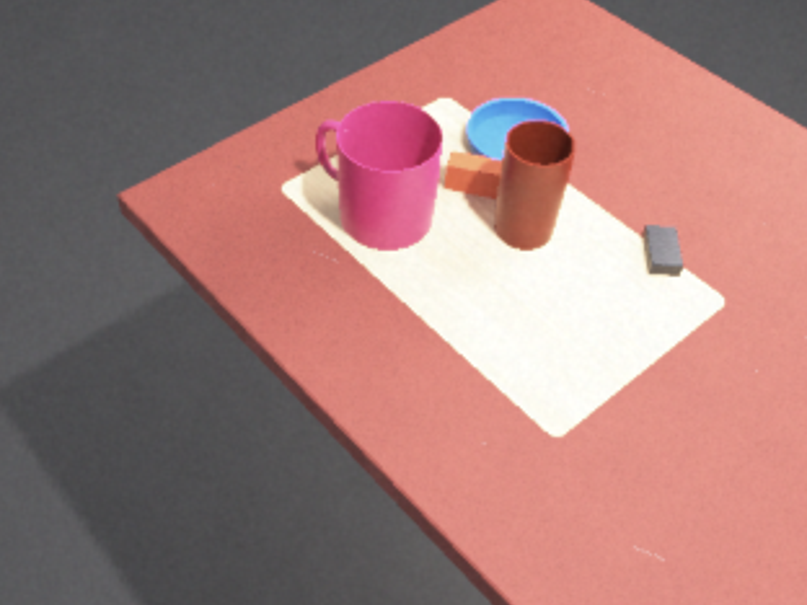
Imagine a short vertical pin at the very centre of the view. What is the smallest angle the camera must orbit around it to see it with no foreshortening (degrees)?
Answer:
51
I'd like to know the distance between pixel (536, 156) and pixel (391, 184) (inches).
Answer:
6.0
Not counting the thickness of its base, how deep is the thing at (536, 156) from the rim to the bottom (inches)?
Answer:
4.3
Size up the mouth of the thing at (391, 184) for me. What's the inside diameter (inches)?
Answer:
3.7
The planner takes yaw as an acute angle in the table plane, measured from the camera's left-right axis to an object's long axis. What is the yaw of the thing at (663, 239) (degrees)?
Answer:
87
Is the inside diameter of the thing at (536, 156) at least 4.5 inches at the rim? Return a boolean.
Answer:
False
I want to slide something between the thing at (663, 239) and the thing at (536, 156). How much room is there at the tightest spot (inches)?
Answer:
3.4
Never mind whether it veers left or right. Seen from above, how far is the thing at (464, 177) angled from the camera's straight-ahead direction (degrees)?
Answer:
79
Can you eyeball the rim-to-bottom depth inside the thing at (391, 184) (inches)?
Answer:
4.0
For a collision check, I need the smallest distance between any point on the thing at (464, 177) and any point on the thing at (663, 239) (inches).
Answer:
5.0
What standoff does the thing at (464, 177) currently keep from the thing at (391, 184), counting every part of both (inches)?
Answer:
0.9
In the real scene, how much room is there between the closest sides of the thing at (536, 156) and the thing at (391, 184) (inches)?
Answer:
2.2
